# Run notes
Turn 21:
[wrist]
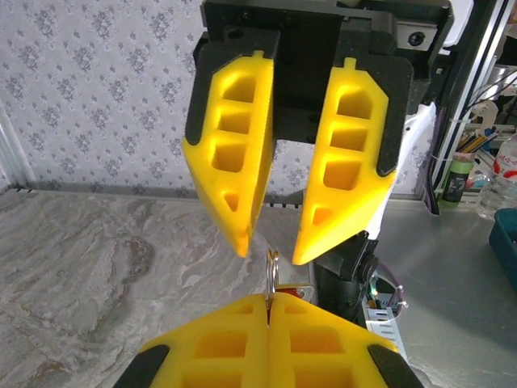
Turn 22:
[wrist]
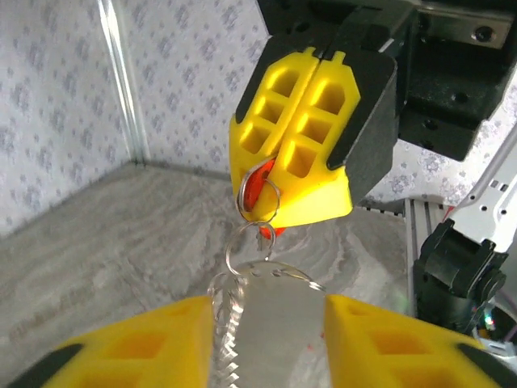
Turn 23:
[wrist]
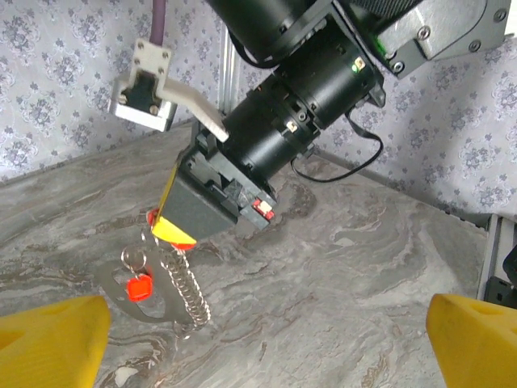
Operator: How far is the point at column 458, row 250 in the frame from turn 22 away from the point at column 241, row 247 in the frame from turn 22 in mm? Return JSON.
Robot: {"result_mm": 342}
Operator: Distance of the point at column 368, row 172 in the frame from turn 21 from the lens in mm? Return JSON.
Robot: {"result_mm": 95}
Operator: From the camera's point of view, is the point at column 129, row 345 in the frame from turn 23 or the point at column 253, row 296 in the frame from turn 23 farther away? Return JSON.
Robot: {"result": "point at column 253, row 296 in the frame from turn 23"}
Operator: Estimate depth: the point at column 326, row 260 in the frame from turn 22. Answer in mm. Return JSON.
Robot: {"result_mm": 552}
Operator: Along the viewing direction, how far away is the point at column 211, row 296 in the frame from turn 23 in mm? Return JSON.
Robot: {"result_mm": 414}
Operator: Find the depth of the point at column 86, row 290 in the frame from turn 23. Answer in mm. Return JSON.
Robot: {"result_mm": 398}
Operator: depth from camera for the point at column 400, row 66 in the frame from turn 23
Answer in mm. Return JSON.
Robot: {"result_mm": 187}
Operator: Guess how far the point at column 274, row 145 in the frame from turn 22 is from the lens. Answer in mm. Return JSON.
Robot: {"result_mm": 115}
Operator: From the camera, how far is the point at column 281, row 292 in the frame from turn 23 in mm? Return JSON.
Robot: {"result_mm": 432}
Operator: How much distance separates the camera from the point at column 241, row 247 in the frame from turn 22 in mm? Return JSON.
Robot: {"result_mm": 580}
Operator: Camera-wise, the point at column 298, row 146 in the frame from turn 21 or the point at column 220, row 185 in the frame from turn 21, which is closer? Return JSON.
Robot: {"result": "point at column 220, row 185 in the frame from turn 21"}
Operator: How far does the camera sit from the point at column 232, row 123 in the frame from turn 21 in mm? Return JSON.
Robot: {"result_mm": 107}
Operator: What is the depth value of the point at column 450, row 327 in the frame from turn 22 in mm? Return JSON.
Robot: {"result_mm": 421}
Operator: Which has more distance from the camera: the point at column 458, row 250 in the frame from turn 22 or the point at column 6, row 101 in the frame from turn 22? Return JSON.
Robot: {"result": "point at column 6, row 101 in the frame from turn 22"}
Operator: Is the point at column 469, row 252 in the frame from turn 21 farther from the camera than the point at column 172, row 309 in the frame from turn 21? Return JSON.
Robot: {"result": true}
